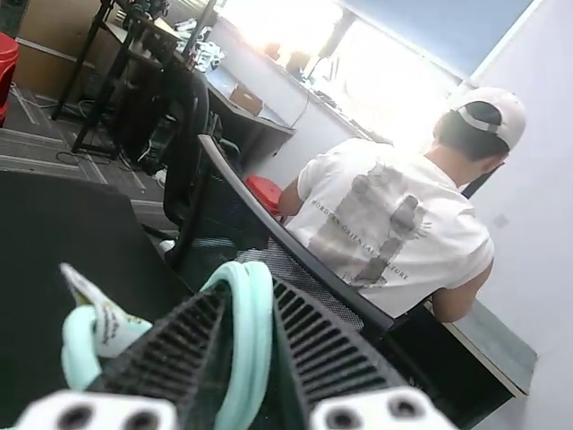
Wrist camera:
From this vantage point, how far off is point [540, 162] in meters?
1.66 m
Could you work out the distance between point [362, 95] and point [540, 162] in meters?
0.89 m
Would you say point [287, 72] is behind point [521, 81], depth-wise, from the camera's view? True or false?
true
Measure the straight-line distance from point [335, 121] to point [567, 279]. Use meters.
1.26 m
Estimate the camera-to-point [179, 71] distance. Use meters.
1.90 m
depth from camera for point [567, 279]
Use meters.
1.58 m
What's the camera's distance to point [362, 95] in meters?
2.13 m
